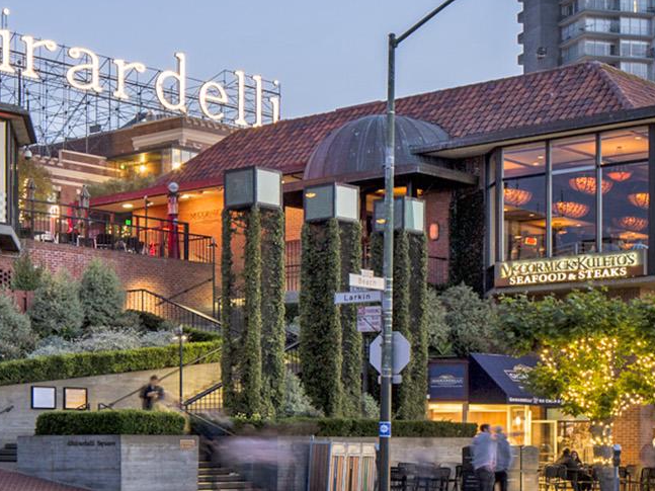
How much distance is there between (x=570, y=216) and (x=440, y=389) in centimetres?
760

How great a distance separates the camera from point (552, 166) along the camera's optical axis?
43.6m

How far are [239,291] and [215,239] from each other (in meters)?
18.9

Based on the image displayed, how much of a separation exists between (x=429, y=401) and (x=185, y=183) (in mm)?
18008

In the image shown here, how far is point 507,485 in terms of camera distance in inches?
1202

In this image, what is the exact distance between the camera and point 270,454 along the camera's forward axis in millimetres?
29978

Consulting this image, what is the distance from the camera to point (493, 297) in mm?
44304

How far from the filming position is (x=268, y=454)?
30.0 meters

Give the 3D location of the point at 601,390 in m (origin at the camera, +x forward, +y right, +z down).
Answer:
(34.23, 5.78, 3.06)

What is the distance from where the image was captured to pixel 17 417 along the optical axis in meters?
32.8

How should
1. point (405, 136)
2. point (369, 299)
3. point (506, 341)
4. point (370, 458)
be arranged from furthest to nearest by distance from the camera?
1. point (405, 136)
2. point (506, 341)
3. point (370, 458)
4. point (369, 299)

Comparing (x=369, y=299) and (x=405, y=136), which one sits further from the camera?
(x=405, y=136)

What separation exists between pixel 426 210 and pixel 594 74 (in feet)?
20.3

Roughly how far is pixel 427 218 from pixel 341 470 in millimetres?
17426

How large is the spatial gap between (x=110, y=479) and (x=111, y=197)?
31354 mm

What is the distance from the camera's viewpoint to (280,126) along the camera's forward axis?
5660 cm

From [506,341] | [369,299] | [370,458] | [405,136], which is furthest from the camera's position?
[405,136]

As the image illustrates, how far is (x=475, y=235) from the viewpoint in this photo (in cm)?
4557

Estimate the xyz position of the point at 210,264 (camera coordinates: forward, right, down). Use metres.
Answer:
(48.97, -3.64, 0.60)

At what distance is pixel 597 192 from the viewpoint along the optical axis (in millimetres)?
42685

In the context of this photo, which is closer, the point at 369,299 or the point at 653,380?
the point at 369,299

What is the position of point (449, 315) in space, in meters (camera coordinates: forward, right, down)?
(41.80, 3.17, 1.82)
